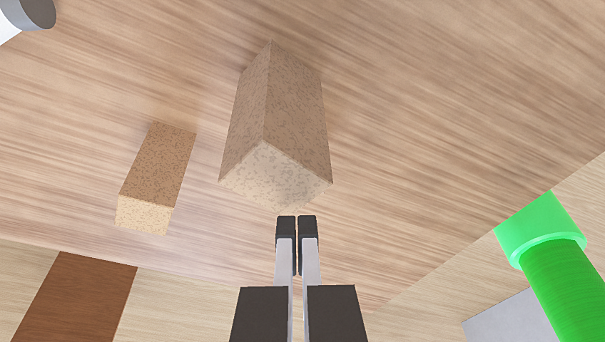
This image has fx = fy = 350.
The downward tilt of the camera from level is 46 deg.
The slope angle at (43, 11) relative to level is 90 deg.
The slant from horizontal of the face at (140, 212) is 0 deg.
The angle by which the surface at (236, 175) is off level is 0 deg.
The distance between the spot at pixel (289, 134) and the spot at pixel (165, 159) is 0.14 m.
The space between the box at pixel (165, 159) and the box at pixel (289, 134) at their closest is 0.07 m.
